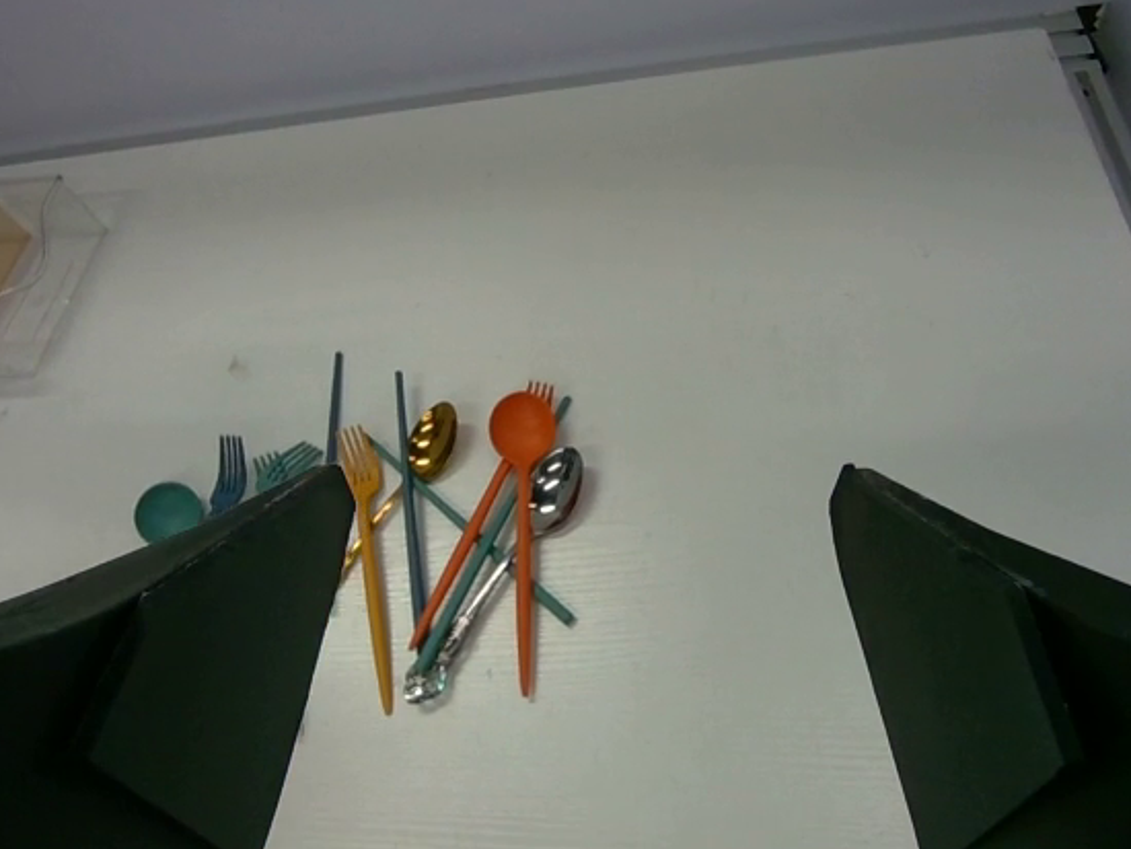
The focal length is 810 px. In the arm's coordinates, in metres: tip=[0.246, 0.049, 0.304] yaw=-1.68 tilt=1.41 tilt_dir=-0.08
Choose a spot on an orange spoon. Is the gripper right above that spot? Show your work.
Orange spoon: pixel (523, 426)
Going straight down, the gripper lands at: (703, 725)
Offset right in the picture ≈ -0.095 m
Offset up in the picture ≈ 0.171 m
Picture right, in the arm's axes = (cos(yaw), sin(yaw)) = (cos(-1.68), sin(-1.68)) = (-0.109, -0.994)
Picture up, in the arm's axes = (-sin(yaw), cos(yaw)) = (0.994, -0.109)
Move = offset right · picture right + offset up · picture up = -0.095 · (-0.109, -0.994) + 0.171 · (0.994, -0.109) = (0.180, 0.076) m
Goal = tip + move = (0.246, 0.049) + (0.180, 0.076) = (0.426, 0.125) m
Distance to move = √(0.180² + 0.076²) = 0.195 m
Lined up (within 0.02 m)? 0.195 ≥ 0.02, so no
